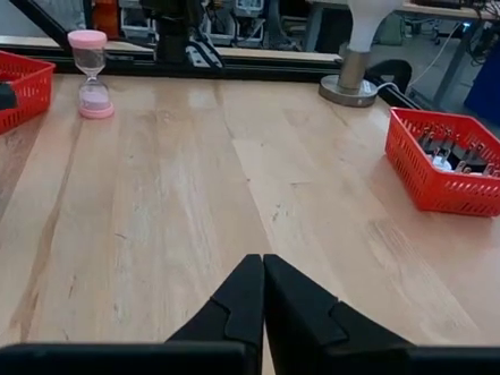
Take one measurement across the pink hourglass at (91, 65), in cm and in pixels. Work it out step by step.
Real size ≈ 10.3 cm
Edge pixels: (86, 30), (99, 117)
Apparent size = √((99 - 86)² + (117 - 30)²) = 88 px
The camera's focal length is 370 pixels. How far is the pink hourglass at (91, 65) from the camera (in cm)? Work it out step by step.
Depth = focal length · real size / apparent size = 370 · 10.3 / 88 = 43.3 cm
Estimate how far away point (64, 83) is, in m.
0.557
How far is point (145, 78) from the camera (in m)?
0.605
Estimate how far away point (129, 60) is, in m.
0.603
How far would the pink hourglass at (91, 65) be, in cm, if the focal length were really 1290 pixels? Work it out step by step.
Depth = focal length · real size / apparent size = 1290 · 10.3 / 88 = 151.0 cm
